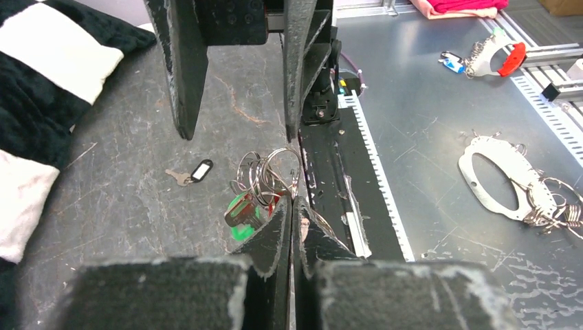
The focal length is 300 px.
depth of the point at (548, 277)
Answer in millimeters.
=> Depth: 398 millimeters.
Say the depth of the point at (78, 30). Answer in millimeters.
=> Around 540 millimeters.
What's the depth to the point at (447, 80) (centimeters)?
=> Roughly 62.5 centimeters from the viewpoint.
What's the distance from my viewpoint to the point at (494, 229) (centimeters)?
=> The camera is 43.7 centimeters from the point at (494, 229).
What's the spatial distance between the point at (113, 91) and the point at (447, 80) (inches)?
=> approx 27.7 inches
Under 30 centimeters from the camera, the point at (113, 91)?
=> No.
